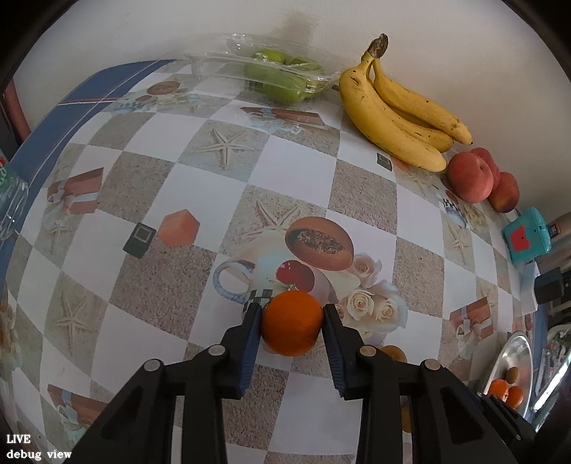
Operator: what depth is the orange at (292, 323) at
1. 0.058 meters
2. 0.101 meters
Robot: 2
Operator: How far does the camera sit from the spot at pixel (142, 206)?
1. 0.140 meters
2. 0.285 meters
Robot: 1
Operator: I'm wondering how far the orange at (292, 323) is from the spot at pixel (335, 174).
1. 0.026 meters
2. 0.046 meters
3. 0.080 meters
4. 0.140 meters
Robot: 4
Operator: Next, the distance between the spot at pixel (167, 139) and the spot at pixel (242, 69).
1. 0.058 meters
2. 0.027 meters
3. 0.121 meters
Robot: 3
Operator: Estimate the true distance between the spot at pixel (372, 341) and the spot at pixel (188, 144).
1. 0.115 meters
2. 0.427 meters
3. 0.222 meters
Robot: 3
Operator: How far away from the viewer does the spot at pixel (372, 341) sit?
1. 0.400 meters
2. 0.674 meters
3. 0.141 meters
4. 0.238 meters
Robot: 3
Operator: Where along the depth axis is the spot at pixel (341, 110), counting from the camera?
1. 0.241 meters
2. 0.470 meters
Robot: 1
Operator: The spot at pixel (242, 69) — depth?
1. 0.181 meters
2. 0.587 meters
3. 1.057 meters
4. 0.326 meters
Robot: 1
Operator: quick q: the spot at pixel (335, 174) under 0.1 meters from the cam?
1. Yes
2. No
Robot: 2
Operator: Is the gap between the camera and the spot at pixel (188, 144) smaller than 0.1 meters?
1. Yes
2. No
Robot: 2
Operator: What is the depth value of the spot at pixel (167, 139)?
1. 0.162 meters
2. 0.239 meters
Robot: 1
